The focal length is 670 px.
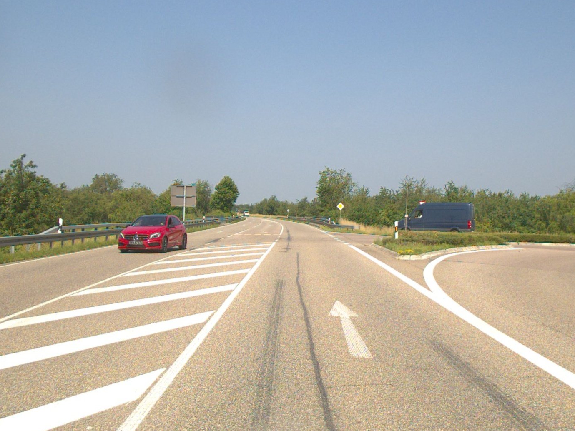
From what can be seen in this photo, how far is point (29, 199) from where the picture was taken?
35748mm

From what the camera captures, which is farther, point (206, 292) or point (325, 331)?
point (206, 292)

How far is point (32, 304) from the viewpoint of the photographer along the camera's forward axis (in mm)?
11553

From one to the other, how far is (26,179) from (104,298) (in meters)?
25.8

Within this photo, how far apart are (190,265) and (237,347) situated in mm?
12419

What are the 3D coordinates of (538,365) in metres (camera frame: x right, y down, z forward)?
(2.70, 1.54, 7.19)

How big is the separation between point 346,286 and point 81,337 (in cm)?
749

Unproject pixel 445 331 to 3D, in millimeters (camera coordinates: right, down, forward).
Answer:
(2192, 1539, 9318)

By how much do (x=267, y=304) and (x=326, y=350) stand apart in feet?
13.2

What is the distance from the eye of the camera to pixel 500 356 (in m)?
7.71

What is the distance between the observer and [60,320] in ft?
32.0

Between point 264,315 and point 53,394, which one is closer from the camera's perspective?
point 53,394

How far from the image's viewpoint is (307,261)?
73.7 ft

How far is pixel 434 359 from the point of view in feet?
24.4

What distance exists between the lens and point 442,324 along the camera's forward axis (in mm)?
9981

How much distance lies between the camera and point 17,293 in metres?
13.1

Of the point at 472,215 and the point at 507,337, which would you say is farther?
the point at 472,215

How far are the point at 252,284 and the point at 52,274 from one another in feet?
18.8

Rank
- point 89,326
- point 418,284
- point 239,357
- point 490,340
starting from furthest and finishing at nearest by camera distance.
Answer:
point 418,284 → point 89,326 → point 490,340 → point 239,357

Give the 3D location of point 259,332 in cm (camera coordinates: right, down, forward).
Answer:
(-36, 148, 894)

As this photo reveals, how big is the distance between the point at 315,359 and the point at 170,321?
3.11 m

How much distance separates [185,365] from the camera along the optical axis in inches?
276

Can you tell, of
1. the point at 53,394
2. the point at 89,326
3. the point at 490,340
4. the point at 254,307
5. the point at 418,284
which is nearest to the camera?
the point at 53,394
